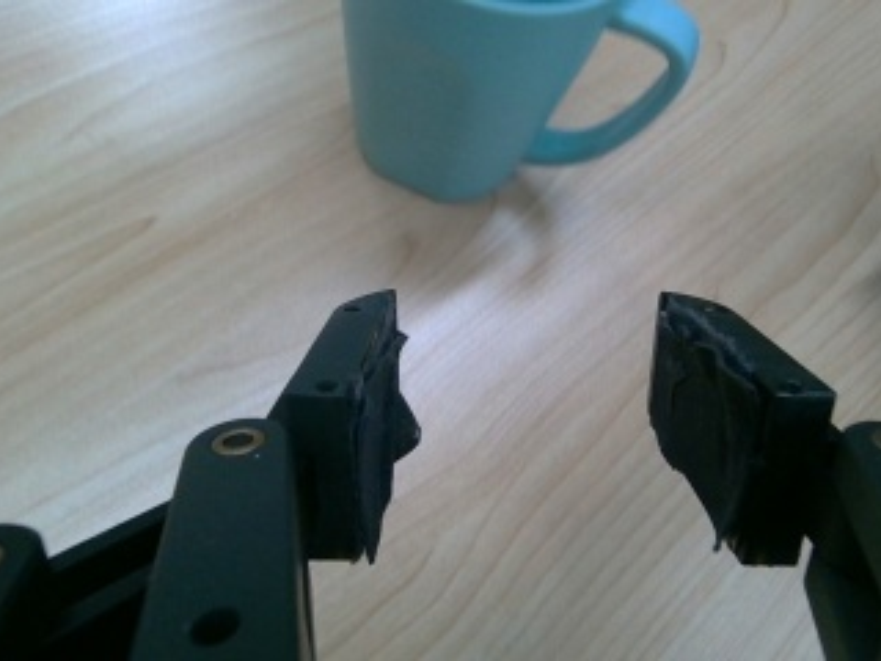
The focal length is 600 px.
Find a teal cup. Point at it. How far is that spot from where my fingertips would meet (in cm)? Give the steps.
Where the fingertips would meet: at (521, 341), depth ≈ 11.2 cm
Teal cup: at (466, 64), depth ≈ 17.6 cm
Forward = object depth − fingertip depth = 17.6 − 11.2 = 6.4 cm
Right of the fingertips ≈ -1.0 cm
Down from the fingertips ≈ -8.0 cm
Straight-line distance = √(forward² + right² + down²) = √(6.4² + (-1.0)² + (-8.0)²) = 10.3 cm
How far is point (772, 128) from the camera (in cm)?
30.1
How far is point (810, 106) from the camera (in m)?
0.31
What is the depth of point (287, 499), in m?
0.06
